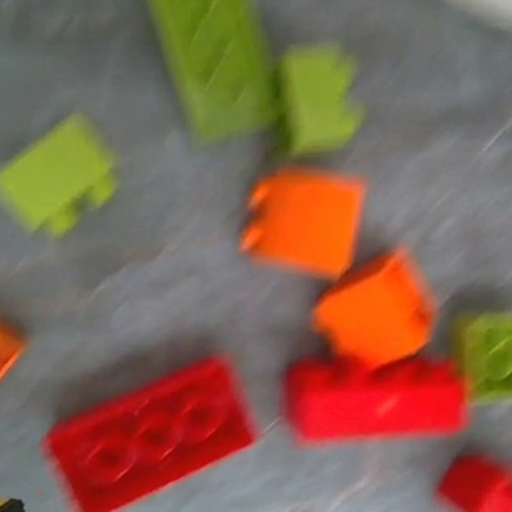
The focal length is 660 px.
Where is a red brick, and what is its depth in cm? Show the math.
Pixel: (149, 436)
Edge pixels: (64, 477), (241, 395)
Size in pixels = sqrt((241 - 64)**2 + (477 - 395)**2) = 195 px
True size ~ 6.3 cm
Distance from the camera = focal length * true size / size in pixels = 660 * 6.3 / 195 = 21.3 cm
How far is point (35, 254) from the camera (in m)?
0.225
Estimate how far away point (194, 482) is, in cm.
24.5
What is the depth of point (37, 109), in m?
0.223
